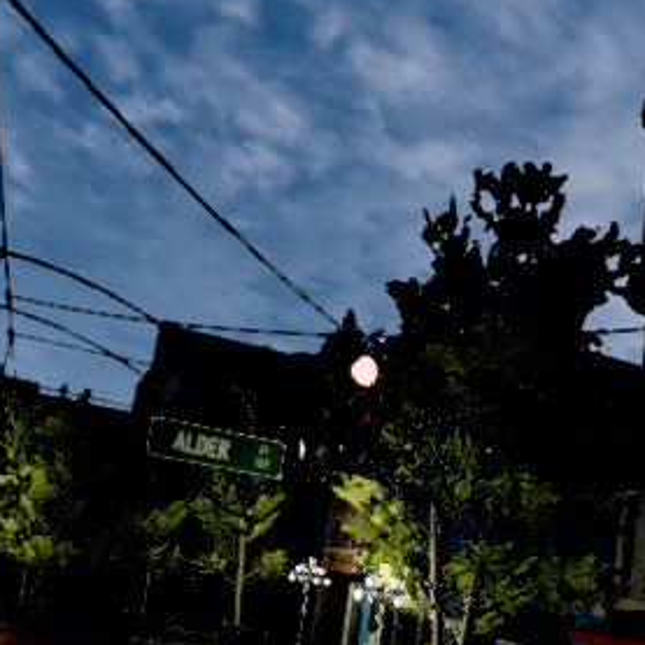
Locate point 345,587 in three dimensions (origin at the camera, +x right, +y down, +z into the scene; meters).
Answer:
(0.86, 9.97, 26.62)

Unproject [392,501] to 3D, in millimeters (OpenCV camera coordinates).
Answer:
(1373, 3613, 14518)

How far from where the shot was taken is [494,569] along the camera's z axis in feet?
38.4

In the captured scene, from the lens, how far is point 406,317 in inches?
575

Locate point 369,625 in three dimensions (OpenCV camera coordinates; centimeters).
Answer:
(152, 986, 2295)

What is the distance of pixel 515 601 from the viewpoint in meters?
13.2

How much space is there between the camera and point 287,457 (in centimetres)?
3654

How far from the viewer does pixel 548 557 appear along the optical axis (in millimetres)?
13184

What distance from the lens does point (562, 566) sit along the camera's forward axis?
1372cm

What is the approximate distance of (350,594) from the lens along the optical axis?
2535cm

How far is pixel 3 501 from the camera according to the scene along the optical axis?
24.1 metres

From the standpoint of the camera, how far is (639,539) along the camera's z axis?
14.8 meters
